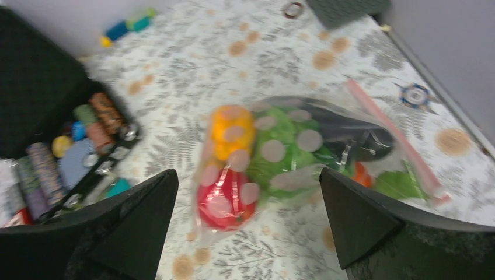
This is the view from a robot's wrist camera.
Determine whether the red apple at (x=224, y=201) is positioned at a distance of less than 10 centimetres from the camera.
No
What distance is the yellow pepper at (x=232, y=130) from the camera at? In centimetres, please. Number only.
31.1
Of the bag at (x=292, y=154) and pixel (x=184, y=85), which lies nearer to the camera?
bag at (x=292, y=154)
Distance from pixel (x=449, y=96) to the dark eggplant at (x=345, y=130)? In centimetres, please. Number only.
22.6
